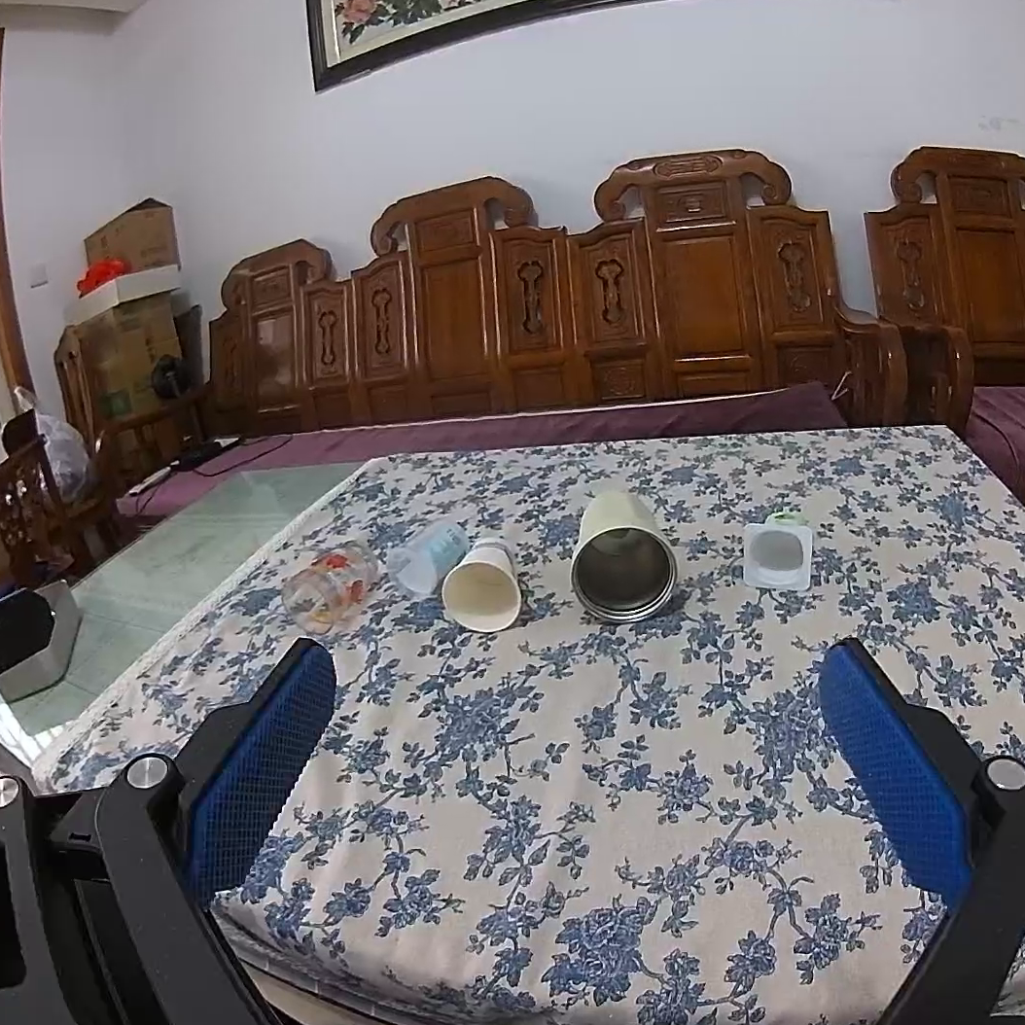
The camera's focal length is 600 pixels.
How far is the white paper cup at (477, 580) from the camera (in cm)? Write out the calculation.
Real size ≈ 7.9 cm
Opposite edges: (470, 549), (490, 632)
Size in pixels = √((490 - 470)² + (632 - 549)²) = 85 px
Distance from the camera = focal length · real size / size in pixels = 600 · 7.9 / 85 = 55.8 cm
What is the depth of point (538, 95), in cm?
144.4
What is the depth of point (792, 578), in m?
0.517
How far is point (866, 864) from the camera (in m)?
0.257
